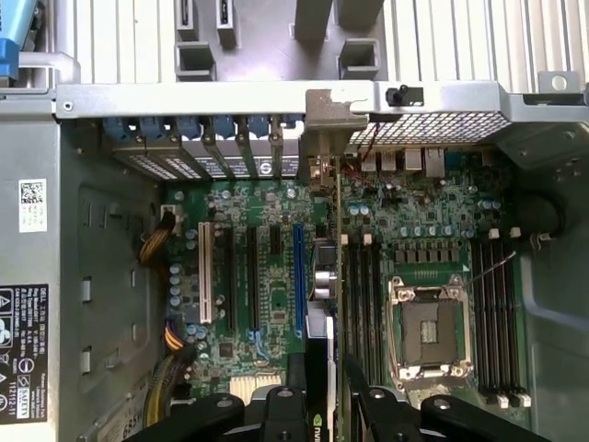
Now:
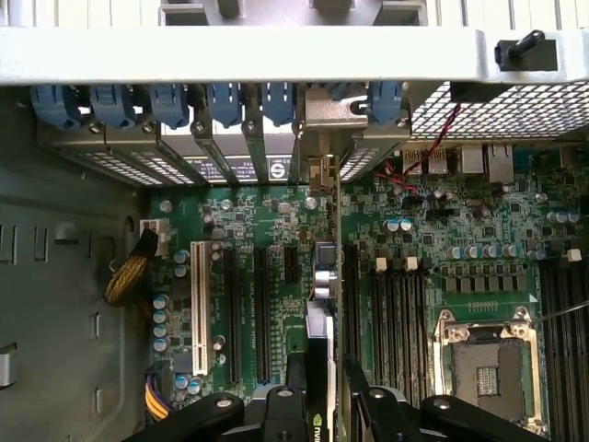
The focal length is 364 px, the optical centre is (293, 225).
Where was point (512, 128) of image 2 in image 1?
[437, 136]
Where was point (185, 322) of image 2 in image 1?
[194, 285]
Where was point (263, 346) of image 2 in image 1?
[254, 303]
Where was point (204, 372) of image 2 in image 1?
[209, 321]
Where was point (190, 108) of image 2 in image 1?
[201, 125]
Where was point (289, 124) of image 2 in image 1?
[266, 137]
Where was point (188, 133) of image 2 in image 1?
[199, 140]
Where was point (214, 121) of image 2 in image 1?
[217, 134]
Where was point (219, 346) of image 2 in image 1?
[220, 302]
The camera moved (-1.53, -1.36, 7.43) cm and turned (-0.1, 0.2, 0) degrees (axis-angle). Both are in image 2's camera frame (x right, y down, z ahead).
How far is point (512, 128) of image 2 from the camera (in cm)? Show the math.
In image 1: (437, 136)
Lens distortion: small
With the camera's turn undone = (437, 136) rotated by (0.1, -0.2, 0) degrees = (436, 135)
Shift in x = 436 - 512 = -76 px
Pixels from centre = 436 - 293 = 143 px
Depth = (focal length · move right - pixels from centre · move ahead) / shift = (364 · (-1.53) - 143 · 7.43) / (-76) = (-556.92 - 1062.49) / (-76) = -1619.41 / (-76) = 21.3 cm
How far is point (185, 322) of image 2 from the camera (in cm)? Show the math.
In image 1: (194, 285)
Lens distortion: small
With the camera's turn undone = (194, 285) rotated by (0.1, -0.2, 0) degrees = (193, 284)
Shift in y = 284 - 322 = -38 px
Pixels from centre = 284 - 225 = 59 px
Depth = (focal length · move down - pixels from centre · move ahead) / shift = (364 · (-1.36) - 59 · 7.43) / (-38) = (-495.04 - 438.37) / (-38) = -933.41 / (-38) = 24.6 cm
